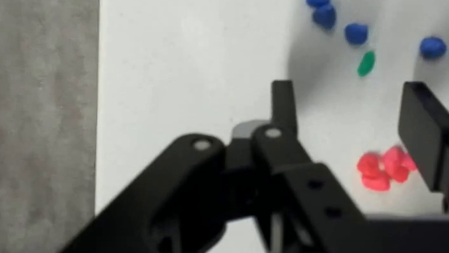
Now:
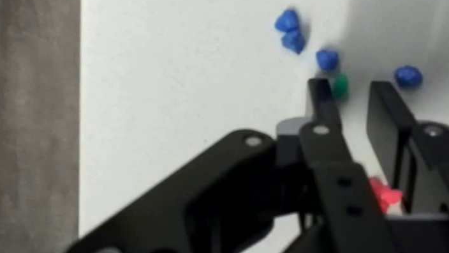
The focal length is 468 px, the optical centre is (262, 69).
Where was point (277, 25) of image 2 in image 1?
[308, 0]
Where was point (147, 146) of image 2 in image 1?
[169, 130]
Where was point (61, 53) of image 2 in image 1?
[3, 39]
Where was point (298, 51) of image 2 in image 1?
[328, 26]
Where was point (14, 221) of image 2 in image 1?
out of view
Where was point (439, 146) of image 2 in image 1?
on the gripper
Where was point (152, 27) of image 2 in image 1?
[176, 6]
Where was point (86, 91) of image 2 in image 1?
[102, 76]
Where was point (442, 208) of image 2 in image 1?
on the gripper
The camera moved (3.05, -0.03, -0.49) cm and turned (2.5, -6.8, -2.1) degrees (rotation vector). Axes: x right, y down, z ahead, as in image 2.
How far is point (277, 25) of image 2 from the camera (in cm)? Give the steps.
In image 1: (308, 0)
Lens distortion: small
Corrected for the turn = (308, 0) rotated by (-2.5, 6.8, 2.1) degrees = (367, 22)
Shift in x = 367 - 277 = 90 px
Pixels from centre = 367 - 262 = 105 px
Depth = (focal length * move right - pixels from centre * move ahead) / shift = (468 * 3.05 - 105 * (-0.49)) / 90 = (1427.4 - (-51.45)) / 90 = 1478.85 / 90 = 16.4 cm
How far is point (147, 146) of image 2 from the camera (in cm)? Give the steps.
In image 1: (169, 130)
Lens distortion: small
Corrected for the turn = (169, 130) rotated by (-2.5, 6.8, 2.1) degrees = (223, 147)
Shift in x = 223 - 147 = 76 px
Pixels from centre = 223 - 262 = -39 px
Depth = (focal length * move right - pixels from centre * move ahead) / shift = (468 * 3.05 - (-39) * (-0.49)) / 76 = (1427.4 - 19.11) / 76 = 1408.29 / 76 = 18.5 cm
